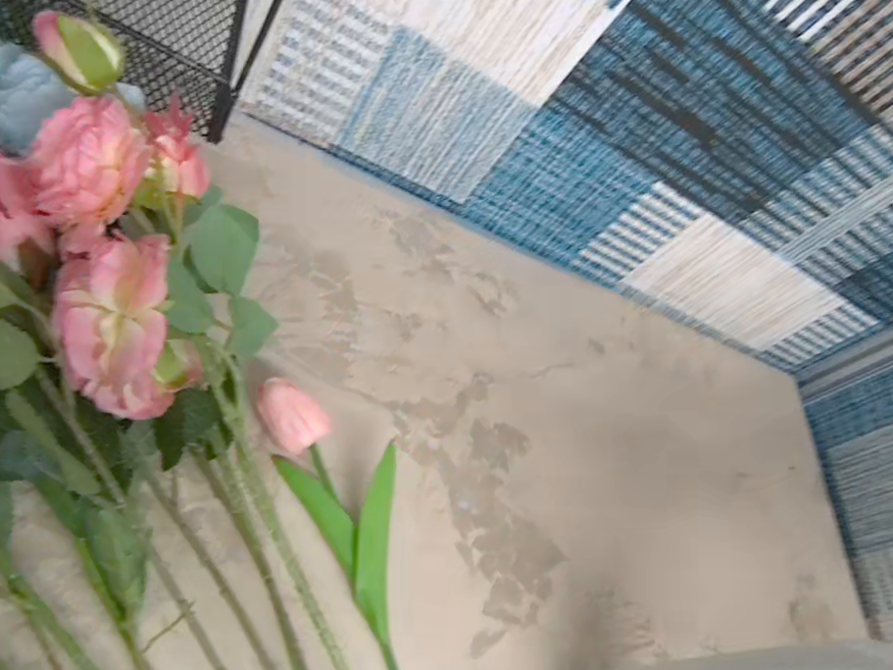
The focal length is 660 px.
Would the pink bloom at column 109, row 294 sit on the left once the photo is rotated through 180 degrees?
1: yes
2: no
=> 2
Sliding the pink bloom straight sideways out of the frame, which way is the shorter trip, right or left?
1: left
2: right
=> 1
